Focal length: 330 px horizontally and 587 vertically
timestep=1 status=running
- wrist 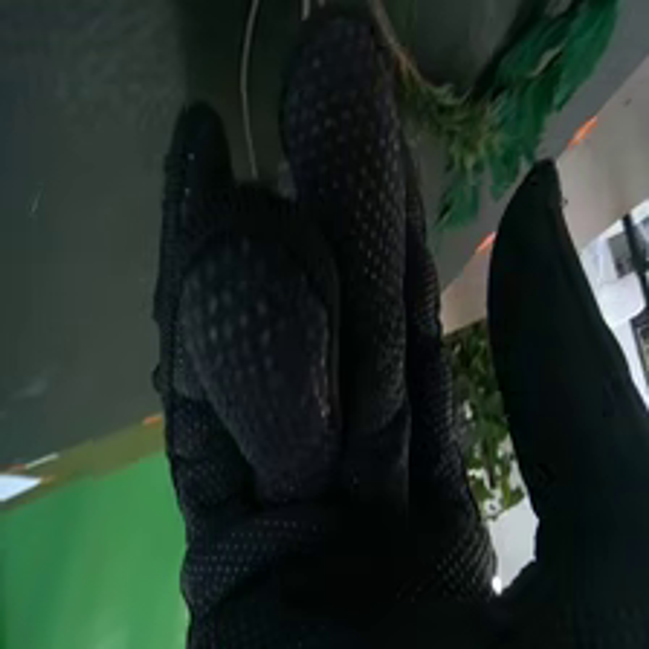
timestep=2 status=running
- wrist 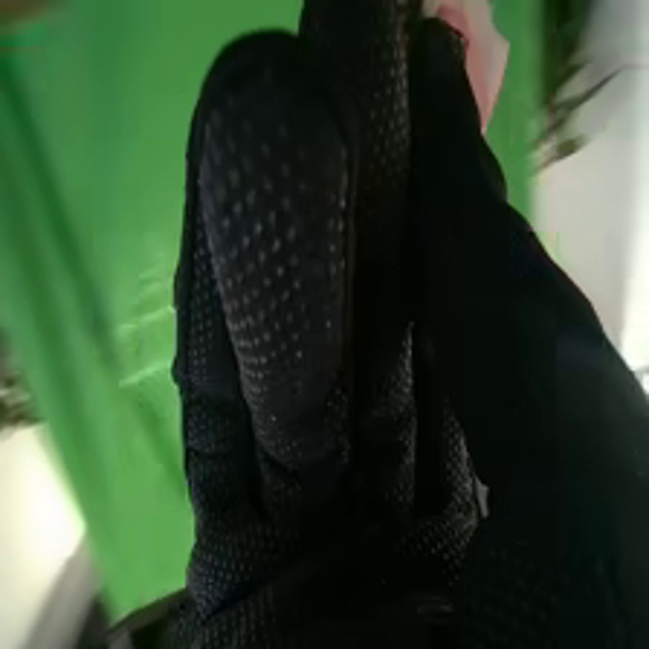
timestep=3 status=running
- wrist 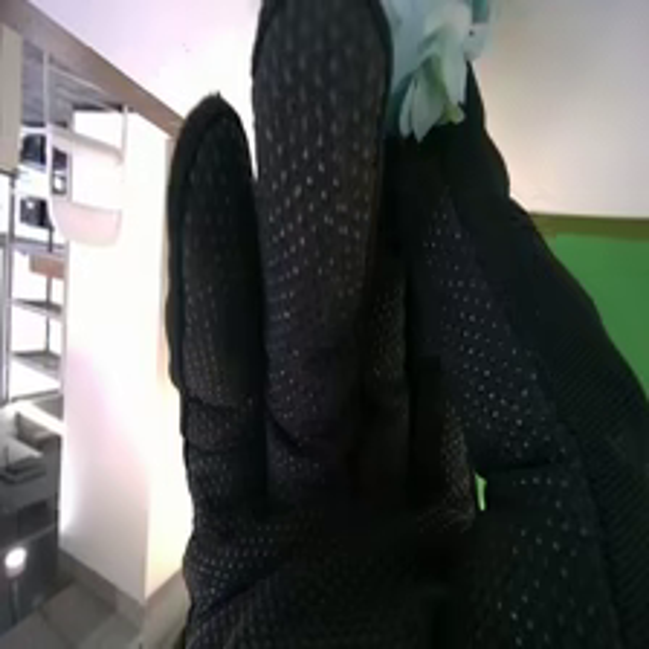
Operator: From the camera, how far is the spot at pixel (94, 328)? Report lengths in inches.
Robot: I'd say 112.7 inches.
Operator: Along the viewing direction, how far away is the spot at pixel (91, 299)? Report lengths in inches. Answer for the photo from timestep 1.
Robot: It's about 6.1 inches away.
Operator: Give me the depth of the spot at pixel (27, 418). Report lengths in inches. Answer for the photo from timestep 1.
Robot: Estimated at 8.6 inches.
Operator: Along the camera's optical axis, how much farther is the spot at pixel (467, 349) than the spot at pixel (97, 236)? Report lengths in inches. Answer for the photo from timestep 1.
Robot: The gap is 105.6 inches.
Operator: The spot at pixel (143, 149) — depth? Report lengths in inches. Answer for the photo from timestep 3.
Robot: It's roughly 105.6 inches from the lens.
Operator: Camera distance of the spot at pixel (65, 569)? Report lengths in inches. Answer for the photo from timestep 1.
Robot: 43.2 inches or so.
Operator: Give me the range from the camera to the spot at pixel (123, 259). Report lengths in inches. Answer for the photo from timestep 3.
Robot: That's 108.8 inches.
